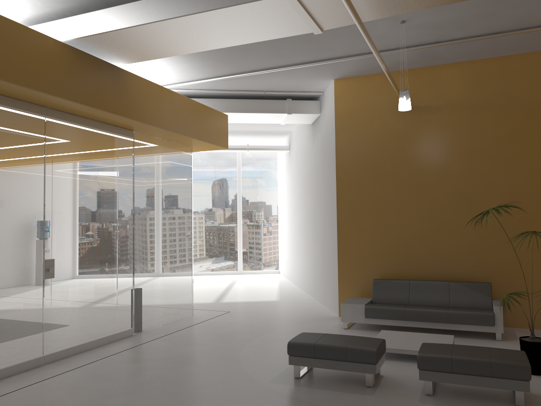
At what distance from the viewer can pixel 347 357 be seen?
16.4 ft

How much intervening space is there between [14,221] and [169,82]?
443 centimetres

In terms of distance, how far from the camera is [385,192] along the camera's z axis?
852 cm

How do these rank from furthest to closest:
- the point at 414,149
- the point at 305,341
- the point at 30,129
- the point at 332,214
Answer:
the point at 332,214 > the point at 414,149 > the point at 30,129 > the point at 305,341

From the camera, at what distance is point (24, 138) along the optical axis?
5755 millimetres

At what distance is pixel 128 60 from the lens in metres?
6.52

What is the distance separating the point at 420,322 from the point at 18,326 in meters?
5.58

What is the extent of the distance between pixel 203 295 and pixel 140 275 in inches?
166

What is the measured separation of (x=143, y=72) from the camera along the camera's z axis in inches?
332

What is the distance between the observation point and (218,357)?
616 cm

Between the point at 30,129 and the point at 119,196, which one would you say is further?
the point at 119,196

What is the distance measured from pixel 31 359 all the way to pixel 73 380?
840mm

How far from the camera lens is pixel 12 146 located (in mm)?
5610

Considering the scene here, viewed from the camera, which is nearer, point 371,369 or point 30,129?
point 371,369

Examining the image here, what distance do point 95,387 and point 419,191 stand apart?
19.6 feet

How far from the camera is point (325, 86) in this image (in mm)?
9472

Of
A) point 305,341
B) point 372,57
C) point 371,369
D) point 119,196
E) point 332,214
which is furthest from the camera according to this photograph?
point 332,214

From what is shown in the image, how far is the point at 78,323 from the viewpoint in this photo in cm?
646

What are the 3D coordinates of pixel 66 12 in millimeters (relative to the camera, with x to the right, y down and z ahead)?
(-2637, -2459, 6050)

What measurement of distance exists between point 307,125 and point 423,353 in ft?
25.2

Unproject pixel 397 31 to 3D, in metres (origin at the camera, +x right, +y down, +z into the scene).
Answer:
(1.85, -2.48, 6.81)

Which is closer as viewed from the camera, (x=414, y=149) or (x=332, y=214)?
(x=414, y=149)

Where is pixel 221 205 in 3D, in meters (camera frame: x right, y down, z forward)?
(-1.74, 0.10, 16.66)
